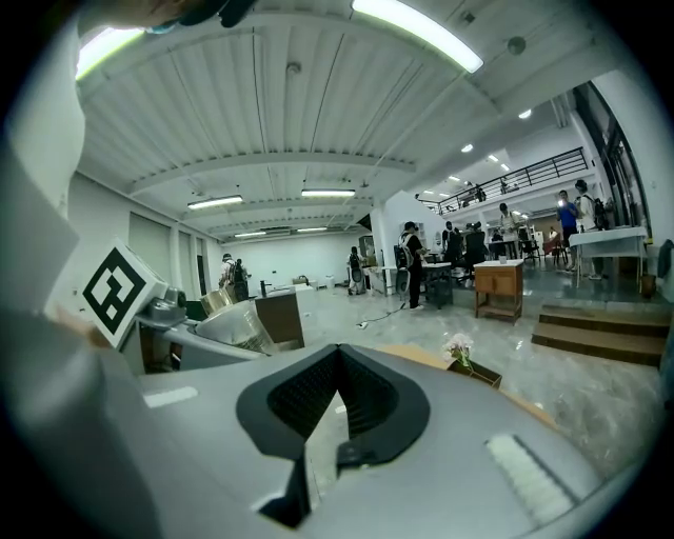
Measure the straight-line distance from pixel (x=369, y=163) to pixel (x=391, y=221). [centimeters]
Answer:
Best guess: 221.2 centimeters.
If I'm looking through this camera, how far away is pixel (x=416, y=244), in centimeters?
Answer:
That's 253.0 centimeters.
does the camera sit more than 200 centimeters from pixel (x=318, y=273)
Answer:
yes
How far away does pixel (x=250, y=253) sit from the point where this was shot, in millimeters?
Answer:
Pixel (x=250, y=253) sits about 4580 millimeters away.
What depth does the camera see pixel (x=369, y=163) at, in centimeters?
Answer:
About 238.8 centimeters.
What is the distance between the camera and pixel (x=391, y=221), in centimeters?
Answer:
I'd say 432.1 centimeters.
